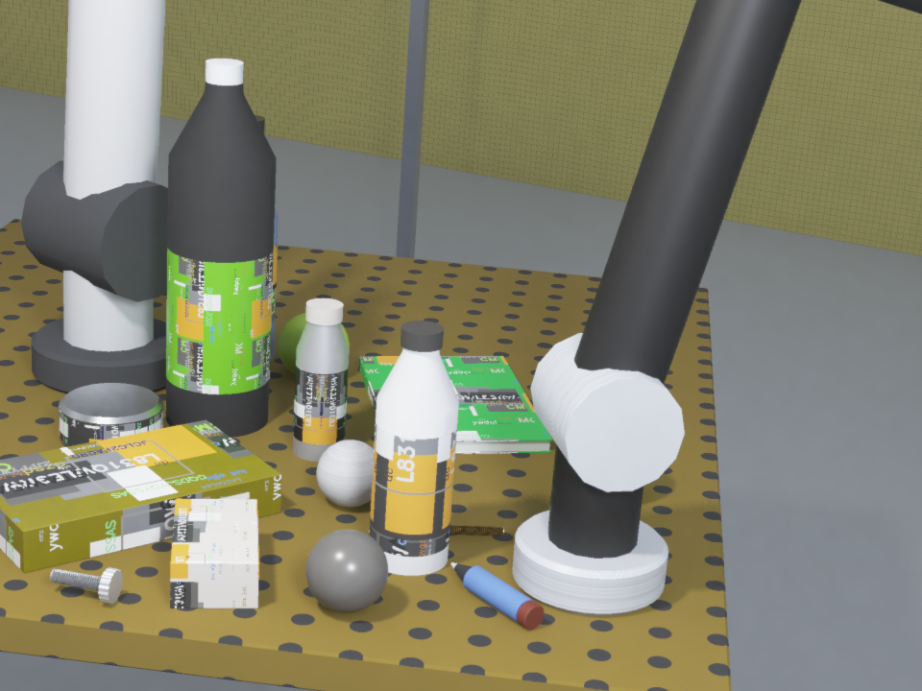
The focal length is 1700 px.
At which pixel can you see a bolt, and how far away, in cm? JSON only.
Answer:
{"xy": [476, 531], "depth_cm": 128.4}

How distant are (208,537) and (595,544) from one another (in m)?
0.270

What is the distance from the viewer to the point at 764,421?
3302 millimetres

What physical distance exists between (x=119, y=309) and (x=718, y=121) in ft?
2.064

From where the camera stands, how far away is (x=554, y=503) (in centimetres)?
120.3

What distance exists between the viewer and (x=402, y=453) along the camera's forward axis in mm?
1194

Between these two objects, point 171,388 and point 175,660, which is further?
point 171,388

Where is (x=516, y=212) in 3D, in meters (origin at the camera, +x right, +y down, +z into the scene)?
(0.151, -0.363, 4.635)

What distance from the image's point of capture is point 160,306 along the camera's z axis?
174.3 centimetres

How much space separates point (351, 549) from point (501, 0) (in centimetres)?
385.2

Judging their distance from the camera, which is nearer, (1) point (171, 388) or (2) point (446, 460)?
(2) point (446, 460)

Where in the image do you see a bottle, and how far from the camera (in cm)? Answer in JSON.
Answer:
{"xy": [320, 380], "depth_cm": 137.9}

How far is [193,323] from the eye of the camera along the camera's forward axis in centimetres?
140.3

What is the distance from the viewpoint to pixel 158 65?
1463 millimetres

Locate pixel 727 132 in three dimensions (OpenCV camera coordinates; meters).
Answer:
(0.173, -0.138, 1.103)

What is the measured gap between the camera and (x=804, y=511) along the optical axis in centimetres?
292.3

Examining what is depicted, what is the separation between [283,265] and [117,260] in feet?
1.493

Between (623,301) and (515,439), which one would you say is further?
(515,439)

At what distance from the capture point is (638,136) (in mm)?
4757
